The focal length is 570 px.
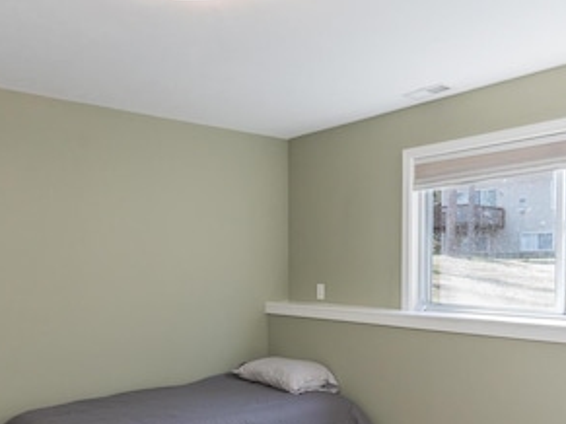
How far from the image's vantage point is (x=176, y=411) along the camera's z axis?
3.10 meters

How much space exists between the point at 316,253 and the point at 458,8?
89.8 inches

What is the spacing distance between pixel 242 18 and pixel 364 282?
2.11 m

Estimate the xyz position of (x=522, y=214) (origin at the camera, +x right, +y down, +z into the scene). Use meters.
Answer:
(1.34, 0.03, 3.33)

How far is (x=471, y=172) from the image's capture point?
135 inches

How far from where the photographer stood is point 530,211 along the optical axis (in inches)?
130

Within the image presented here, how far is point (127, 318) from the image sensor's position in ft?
12.2

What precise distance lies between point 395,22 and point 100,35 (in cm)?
128

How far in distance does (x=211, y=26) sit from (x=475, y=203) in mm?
1934

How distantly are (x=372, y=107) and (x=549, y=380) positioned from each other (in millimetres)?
1927

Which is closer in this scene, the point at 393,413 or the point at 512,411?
the point at 512,411

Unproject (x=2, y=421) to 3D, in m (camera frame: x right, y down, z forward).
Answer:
(-1.63, 1.22, 3.14)

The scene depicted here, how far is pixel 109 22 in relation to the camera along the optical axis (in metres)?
2.49

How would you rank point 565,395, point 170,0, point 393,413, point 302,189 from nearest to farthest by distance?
point 170,0 → point 565,395 → point 393,413 → point 302,189

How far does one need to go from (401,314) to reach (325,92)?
1407mm

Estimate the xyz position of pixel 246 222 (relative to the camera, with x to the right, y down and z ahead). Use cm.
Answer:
(-29, 10, 439)

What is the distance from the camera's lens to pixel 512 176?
327cm

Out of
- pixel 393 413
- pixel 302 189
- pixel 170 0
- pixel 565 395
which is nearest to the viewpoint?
pixel 170 0

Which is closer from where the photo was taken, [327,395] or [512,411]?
[512,411]

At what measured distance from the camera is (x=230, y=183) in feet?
14.2

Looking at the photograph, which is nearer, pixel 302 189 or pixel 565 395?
pixel 565 395

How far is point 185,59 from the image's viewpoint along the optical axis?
116 inches

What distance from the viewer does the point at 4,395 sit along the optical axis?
10.4ft
